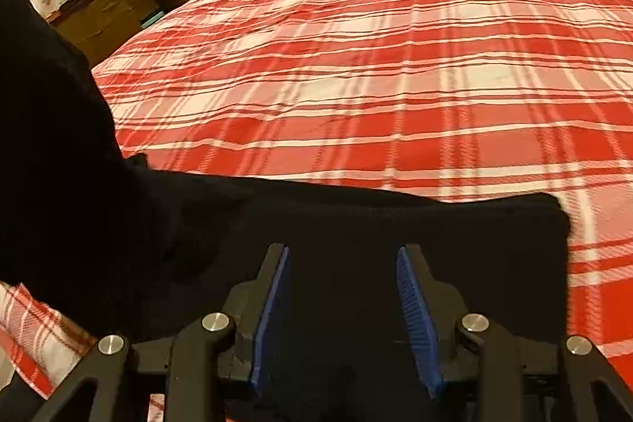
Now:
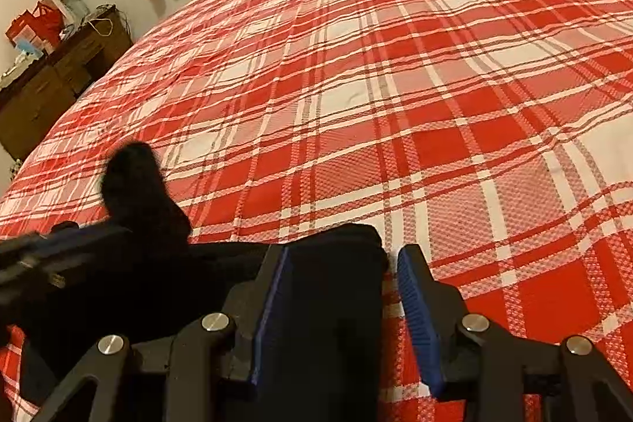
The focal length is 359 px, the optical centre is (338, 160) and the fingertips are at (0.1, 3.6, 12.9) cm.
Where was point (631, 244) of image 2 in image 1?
out of view
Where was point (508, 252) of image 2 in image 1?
out of view
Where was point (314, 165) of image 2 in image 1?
[473, 133]
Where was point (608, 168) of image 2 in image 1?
out of view
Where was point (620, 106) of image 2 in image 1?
out of view
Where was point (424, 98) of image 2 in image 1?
[569, 97]
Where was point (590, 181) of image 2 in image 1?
out of view
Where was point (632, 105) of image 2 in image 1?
out of view
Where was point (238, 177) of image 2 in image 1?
[381, 128]
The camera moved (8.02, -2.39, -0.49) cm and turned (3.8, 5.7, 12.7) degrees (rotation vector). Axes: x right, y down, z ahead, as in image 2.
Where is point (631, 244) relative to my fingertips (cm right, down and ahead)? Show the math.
In image 1: out of view, so can't triangulate
Depth ~ 11.2 cm
Right of the camera ~ 12.6 cm
Down from the camera ~ 3.6 cm
From the fingertips = (right, down, depth) - fingertips = (12.6, 3.6, 11.2) - (0.1, 3.6, 12.9) = (12.5, 0.0, -1.7) cm
Is that point where the fingertips would close? no
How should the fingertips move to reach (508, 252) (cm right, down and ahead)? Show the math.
In image 1: out of view, so can't triangulate
Depth ~ 14.8 cm
Right of the camera ~ 7.8 cm
Down from the camera ~ 4.2 cm
From the fingertips = (right, down, depth) - fingertips = (7.8, 4.2, 14.8) - (0.1, 3.6, 12.9) = (7.7, 0.6, 1.9) cm
Is that point where the fingertips would close? no
